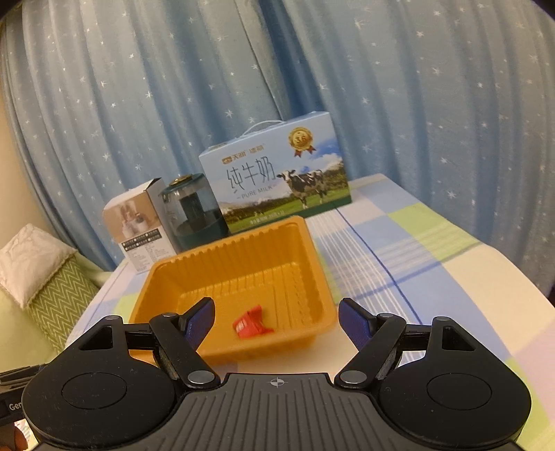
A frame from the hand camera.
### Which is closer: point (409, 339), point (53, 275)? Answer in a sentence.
Comparing point (409, 339) and point (53, 275), the smaller distance from the camera belongs to point (409, 339).

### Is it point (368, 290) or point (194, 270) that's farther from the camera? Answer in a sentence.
When point (368, 290) and point (194, 270) are compared by camera distance, the farther is point (194, 270).

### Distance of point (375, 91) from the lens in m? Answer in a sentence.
The distance between the lens and point (375, 91) is 0.578 m.

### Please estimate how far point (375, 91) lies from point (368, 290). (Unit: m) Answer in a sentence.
The direct distance between point (375, 91) and point (368, 290) works out to 0.545 m.

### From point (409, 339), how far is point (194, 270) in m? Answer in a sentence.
The direct distance between point (409, 339) and point (194, 270) works out to 0.389 m.

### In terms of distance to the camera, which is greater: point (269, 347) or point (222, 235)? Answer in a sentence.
From the camera's viewpoint, the farther of point (269, 347) and point (222, 235) is point (222, 235).

